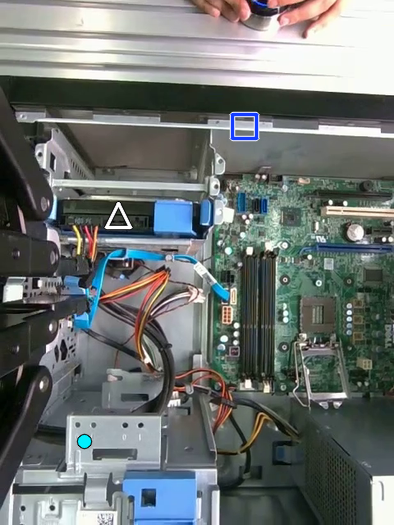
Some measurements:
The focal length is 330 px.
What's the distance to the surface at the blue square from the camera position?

roughly 8.6 in

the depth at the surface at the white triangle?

roughly 8.9 in

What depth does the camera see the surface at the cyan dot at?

roughly 8.1 in

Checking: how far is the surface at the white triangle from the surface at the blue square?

roughly 4.2 in

